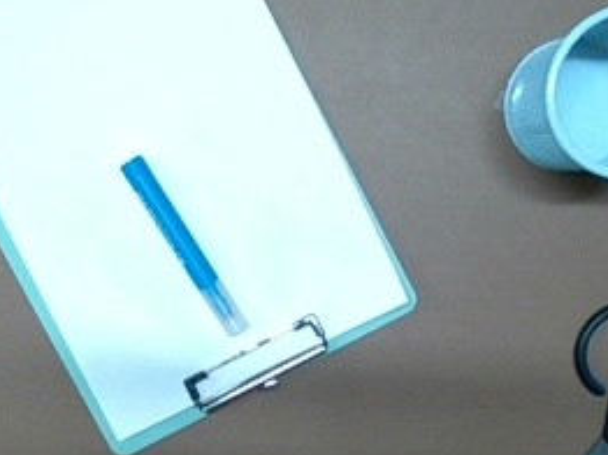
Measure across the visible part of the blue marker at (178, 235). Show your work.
True size ~ 12.7 cm
Edges: (129, 160), (239, 330)
Size in the image = sqrt((239 - 129)**2 + (330 - 160)**2) = 202 px
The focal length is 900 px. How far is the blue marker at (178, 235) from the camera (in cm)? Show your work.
Distance from the camera = focal length * true size / size in the image = 900 * 12.7 / 202 = 56.6 cm
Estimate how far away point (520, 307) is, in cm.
57.0
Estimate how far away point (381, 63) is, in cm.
55.8
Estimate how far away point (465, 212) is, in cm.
56.5
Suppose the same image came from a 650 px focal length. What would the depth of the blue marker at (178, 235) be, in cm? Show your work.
Distance from the camera = focal length * true size / size in the image = 650 * 12.7 / 202 = 40.9 cm
